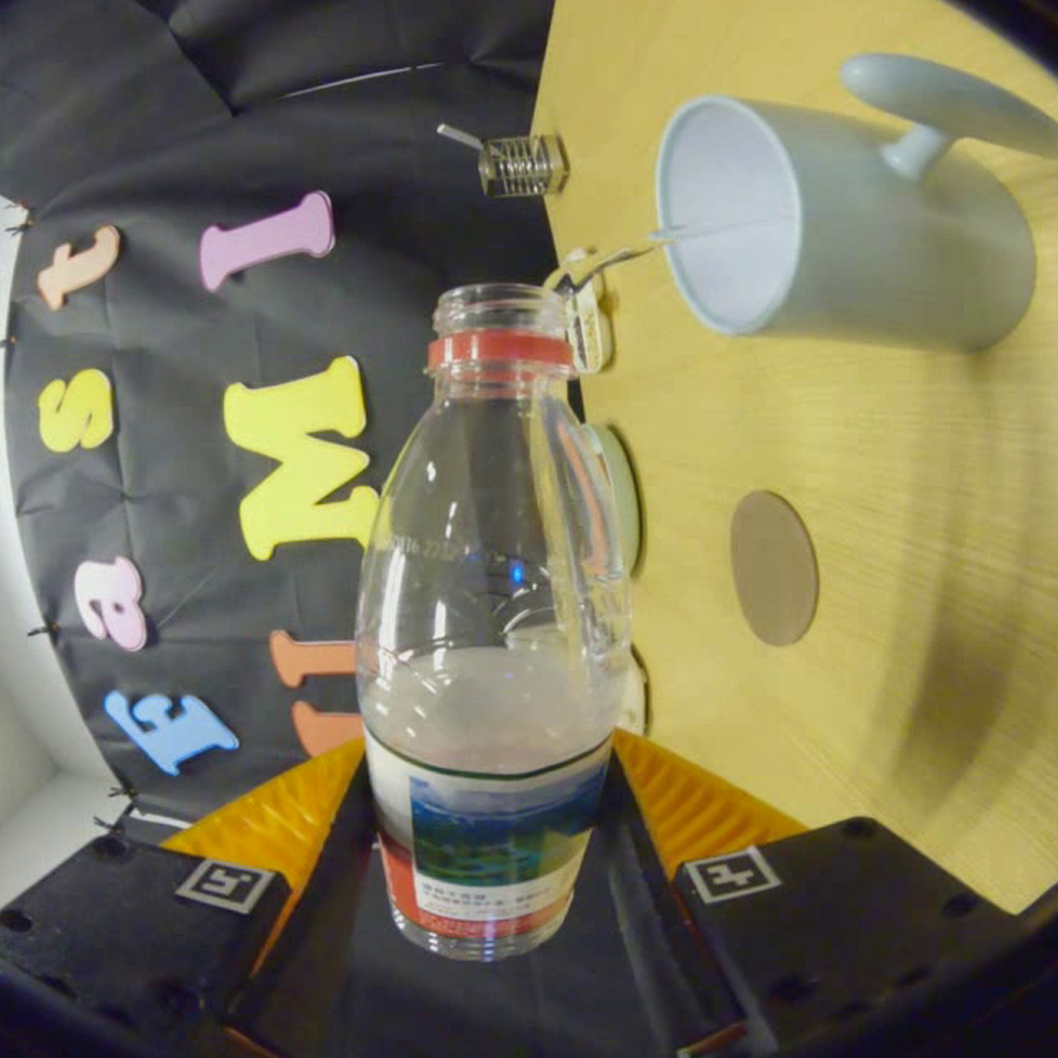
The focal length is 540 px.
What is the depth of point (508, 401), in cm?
9.8
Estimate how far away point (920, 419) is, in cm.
14.6
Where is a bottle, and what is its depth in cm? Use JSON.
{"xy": [496, 595], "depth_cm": 9.2}
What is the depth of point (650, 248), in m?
0.38
